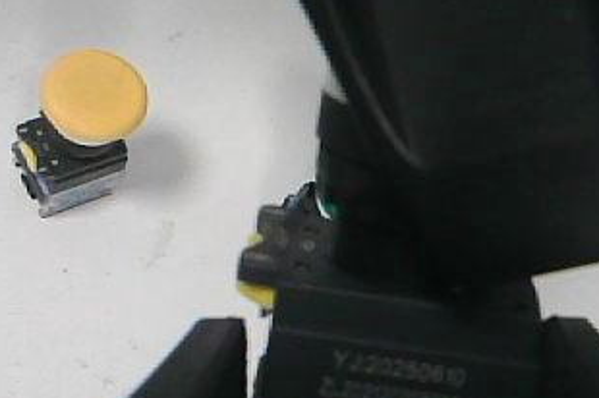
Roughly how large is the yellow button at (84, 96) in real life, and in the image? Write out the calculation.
Physical size ≈ 3.7 cm
Opposite edges: (41, 96), (145, 96)
Size in pixels = 145 - 41 = 104 px
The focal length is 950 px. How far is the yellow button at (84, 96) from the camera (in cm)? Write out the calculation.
Distance from the camera = focal length · physical size / size in pixels = 950 · 3.7 / 104 = 33.8 cm
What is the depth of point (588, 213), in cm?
9.4
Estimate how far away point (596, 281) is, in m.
0.52
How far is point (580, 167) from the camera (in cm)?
9.1
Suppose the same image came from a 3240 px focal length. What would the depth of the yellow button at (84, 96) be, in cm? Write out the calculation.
Distance from the camera = focal length · physical size / size in pixels = 3240 · 3.7 / 104 = 115.3 cm
